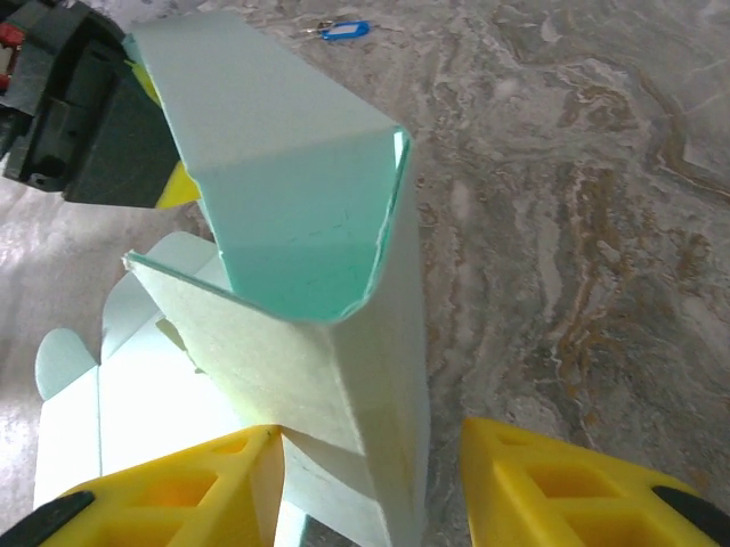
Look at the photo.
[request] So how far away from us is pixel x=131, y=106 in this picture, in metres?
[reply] 0.168 metres
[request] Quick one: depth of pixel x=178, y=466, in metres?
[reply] 0.072 metres
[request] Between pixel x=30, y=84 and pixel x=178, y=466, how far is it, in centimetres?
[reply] 13.7 centimetres
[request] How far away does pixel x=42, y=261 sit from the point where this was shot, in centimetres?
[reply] 37.9 centimetres
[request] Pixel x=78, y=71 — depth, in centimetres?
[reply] 15.9 centimetres
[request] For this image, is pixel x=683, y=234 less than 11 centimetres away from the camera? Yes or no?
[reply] no
